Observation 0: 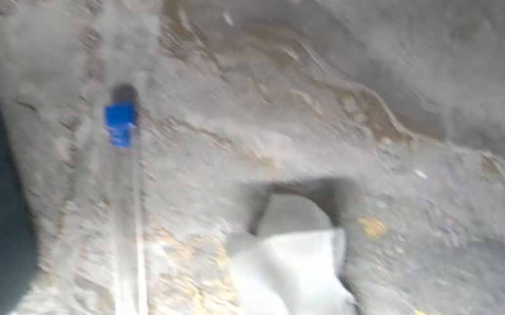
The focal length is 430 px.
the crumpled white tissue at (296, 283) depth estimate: 19.3 centimeters.
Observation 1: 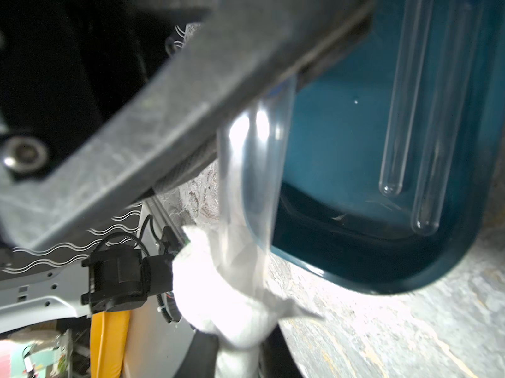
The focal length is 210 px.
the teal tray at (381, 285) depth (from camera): 11.1 centimeters.
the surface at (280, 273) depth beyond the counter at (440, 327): 9.7 centimeters.
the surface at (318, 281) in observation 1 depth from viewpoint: 20.5 centimeters.
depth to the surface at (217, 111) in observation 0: 20.8 centimeters.
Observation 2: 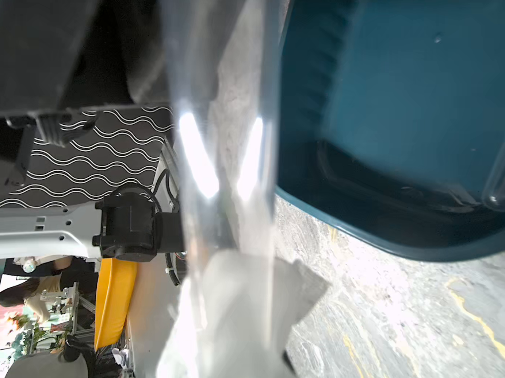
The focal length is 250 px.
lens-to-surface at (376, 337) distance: 18.4 centimeters.
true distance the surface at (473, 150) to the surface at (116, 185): 70.5 centimeters.
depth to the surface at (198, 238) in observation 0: 21.7 centimeters.
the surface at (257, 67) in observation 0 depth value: 20.1 centimeters.
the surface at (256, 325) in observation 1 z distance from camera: 6.9 centimeters.
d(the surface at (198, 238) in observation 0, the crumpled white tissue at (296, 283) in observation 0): 5.3 centimeters.
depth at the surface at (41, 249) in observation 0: 24.0 centimeters.
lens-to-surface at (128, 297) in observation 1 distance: 30.7 centimeters.
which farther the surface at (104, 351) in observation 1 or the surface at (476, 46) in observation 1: The surface at (104, 351) in observation 1.
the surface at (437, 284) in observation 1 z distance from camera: 14.5 centimeters.
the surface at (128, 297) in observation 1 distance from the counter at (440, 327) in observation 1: 35.1 centimeters.
